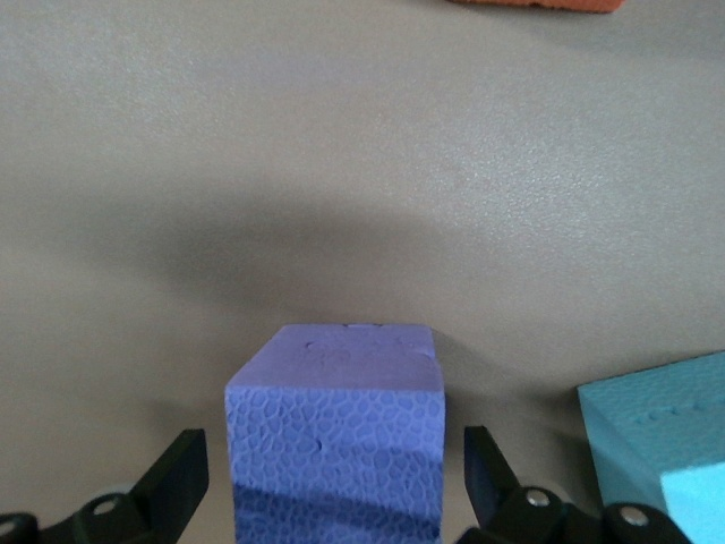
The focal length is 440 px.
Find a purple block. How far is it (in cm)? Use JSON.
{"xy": [335, 408], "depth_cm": 11.1}
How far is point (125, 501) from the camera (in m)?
0.10
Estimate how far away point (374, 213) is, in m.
0.16
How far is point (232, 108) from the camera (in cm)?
16.3
